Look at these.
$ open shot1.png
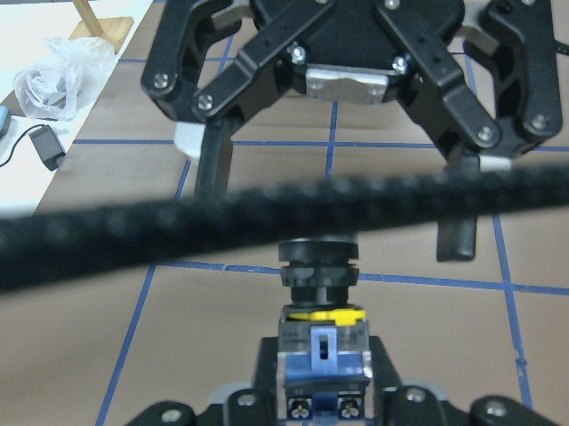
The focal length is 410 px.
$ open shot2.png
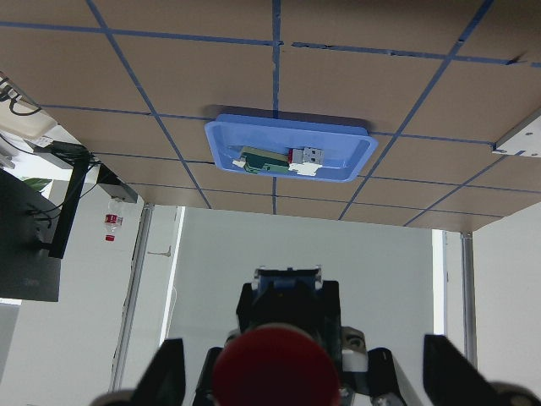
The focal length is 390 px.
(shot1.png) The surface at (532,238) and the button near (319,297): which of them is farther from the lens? The surface at (532,238).
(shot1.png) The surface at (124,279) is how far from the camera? 23.1 inches.
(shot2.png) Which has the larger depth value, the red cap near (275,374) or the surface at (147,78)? The surface at (147,78).
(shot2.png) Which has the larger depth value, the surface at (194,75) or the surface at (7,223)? The surface at (7,223).
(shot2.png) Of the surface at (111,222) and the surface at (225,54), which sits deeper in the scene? The surface at (111,222).
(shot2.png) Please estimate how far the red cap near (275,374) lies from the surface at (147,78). 23.9 inches.
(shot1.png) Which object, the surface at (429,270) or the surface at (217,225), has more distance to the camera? The surface at (429,270).
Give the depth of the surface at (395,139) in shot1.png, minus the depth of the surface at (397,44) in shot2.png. 6.1 inches.
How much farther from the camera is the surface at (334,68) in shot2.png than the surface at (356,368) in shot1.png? 17.9 inches.
